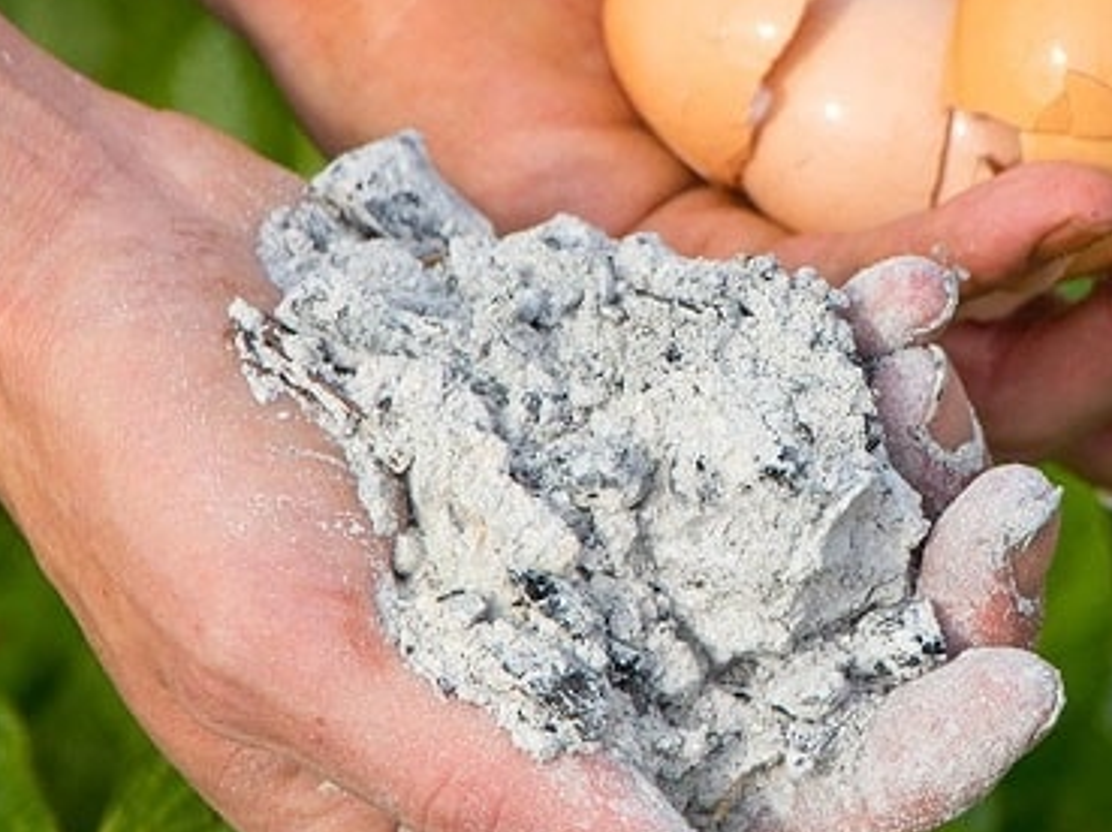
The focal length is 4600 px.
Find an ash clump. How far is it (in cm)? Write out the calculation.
Pixel: (601, 477)
Opposite edges: (293, 206), (866, 712)
Apparent span = √((866 - 293)² + (712 - 206)²) = 764 px
Physical span ≈ 10.3 cm
Distance from the camera = focal length × physical span / apparent span = 4600 × 10.3 / 764 = 62.0 cm
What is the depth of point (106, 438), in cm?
61.7
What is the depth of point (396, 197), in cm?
67.9
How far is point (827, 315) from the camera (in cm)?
64.6
